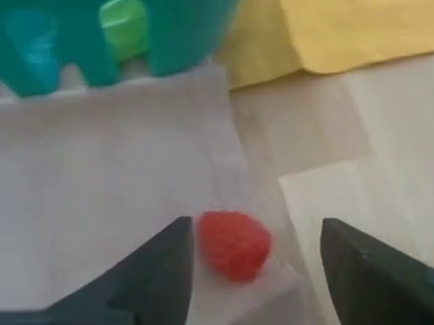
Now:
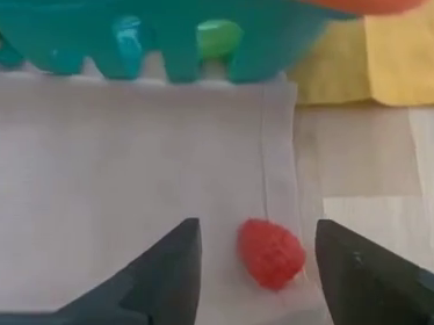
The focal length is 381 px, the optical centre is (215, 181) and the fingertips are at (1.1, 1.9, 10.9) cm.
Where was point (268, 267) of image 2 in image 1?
[234, 258]
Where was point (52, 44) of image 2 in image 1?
out of view
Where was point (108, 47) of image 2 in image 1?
[12, 56]
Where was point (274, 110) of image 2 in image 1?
[208, 99]
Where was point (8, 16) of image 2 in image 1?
out of view
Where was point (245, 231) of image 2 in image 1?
[202, 225]
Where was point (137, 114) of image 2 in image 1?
[60, 127]
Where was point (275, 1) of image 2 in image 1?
out of view
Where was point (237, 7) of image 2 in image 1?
out of view
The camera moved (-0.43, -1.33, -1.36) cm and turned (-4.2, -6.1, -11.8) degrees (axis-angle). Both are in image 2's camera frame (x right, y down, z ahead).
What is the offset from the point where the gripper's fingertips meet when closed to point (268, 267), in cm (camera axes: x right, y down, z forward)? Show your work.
Same point in image 1: (234, 258)
Lens distortion: small
With the camera's turn undone = (234, 258) rotated by (4.2, 6.1, 11.8) degrees = (261, 236)
Parallax in y = 236 - 267 = -31 px
Pixels from centre = 236 - 181 = 55 px
Depth = (focal length · move down - pixels from centre · move ahead) / parallax = (381 · (-1.33) - 55 · (-1.36)) / (-31) = (-506.73 - (-74.8)) / (-31) = -431.93 / (-31) = 13.9 cm
Right of the camera = (x - centre x) · depth / focal length = (268 - 215) · 13.9 / 381 = 1.9 cm
Down from the camera = (y - centre y) · depth / focal length = (267 - 181) · 13.9 / 381 = 3.1 cm
From the fingertips = (right, down, depth) - fingertips = (1.9, 3.1, 13.9) - (1.1, 1.9, 10.9) = (0.8, 1.2, 3.0) cm
If I closed now, would that point be between the fingertips? no
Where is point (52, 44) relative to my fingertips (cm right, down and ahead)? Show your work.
Same point in image 1: out of view, so can't triangulate
Depth ≈ 13.7 cm
Right of the camera = (x - centre x) · depth / focal length = (52 - 215) · 13.7 / 381 = -5.9 cm
Down from the camera = (y - centre y) · depth / focal length = (44 - 181) · 13.7 / 381 = -4.9 cm
From the fingertips = (right, down, depth) - fingertips = (-5.9, -4.9, 13.7) - (1.1, 1.9, 10.9) = (-7.0, -6.8, 2.8) cm
If I closed now, would that point be between the fingertips? no
